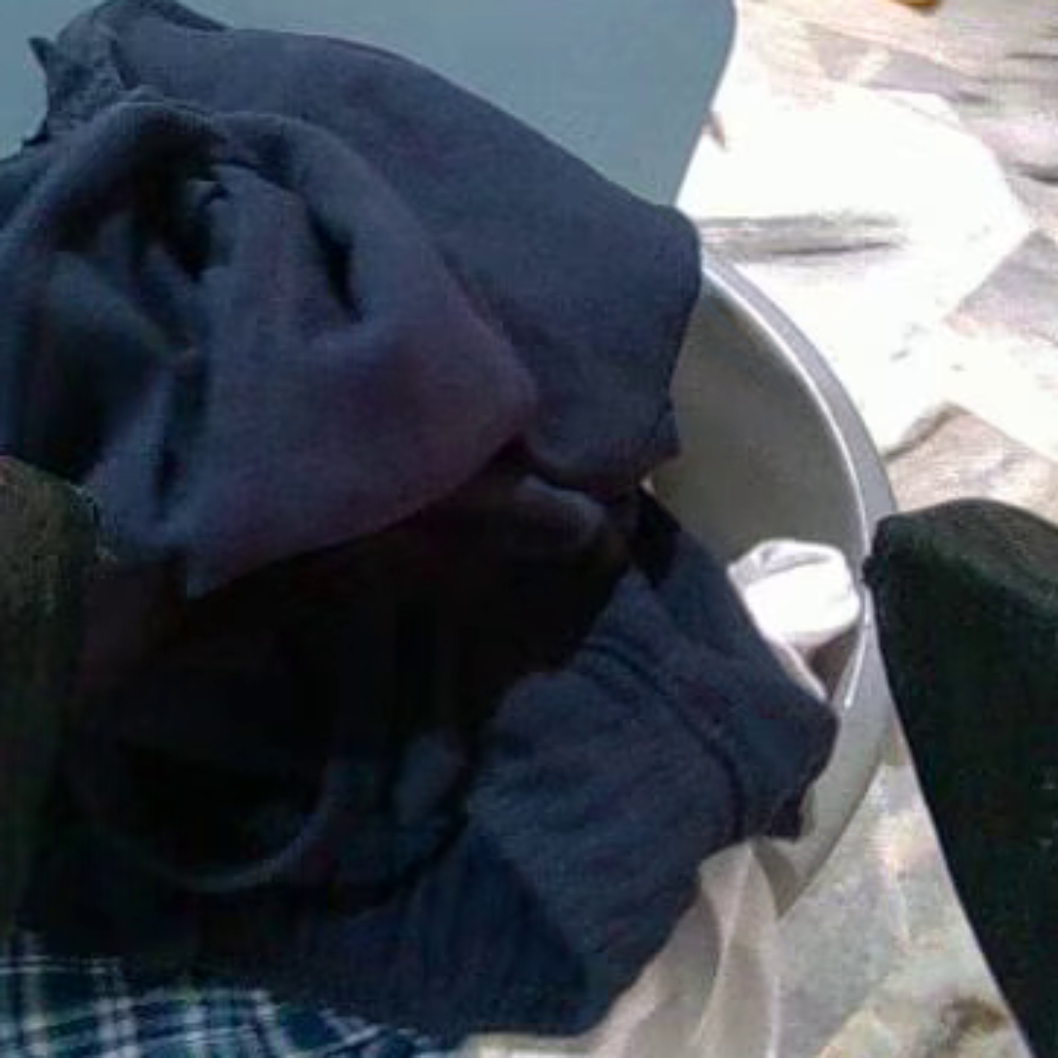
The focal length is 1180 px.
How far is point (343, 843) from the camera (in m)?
0.222
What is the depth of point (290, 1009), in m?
0.237
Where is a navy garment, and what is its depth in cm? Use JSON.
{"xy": [422, 726], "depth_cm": 21.8}
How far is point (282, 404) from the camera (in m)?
0.171
